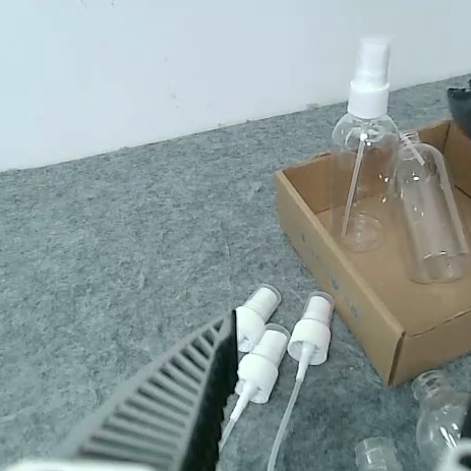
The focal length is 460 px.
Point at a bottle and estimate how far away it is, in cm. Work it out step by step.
Pixel: (365, 134)
Endpoints: (332, 144), (398, 146)
Apparent size = √((398 - 332)² + (146 - 144)²) = 66 px
True size ≈ 4.7 cm
Distance from the camera = focal length × true size / apparent size = 460 × 4.7 / 66 = 32.8 cm
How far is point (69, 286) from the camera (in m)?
0.39
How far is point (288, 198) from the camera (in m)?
0.34
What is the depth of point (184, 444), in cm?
8.2
